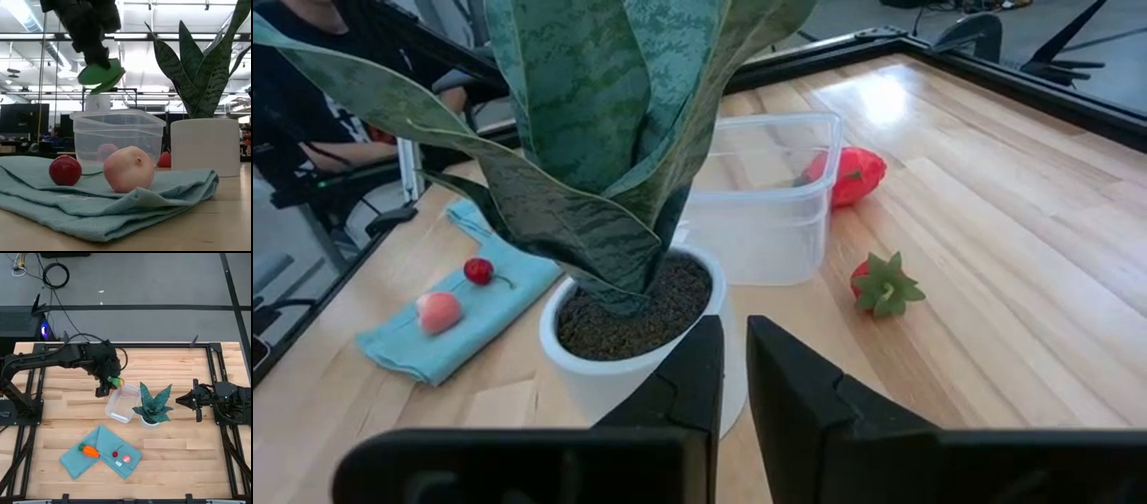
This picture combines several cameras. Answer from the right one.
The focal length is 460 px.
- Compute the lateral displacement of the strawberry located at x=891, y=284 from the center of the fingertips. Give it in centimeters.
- 10.4 centimetres right
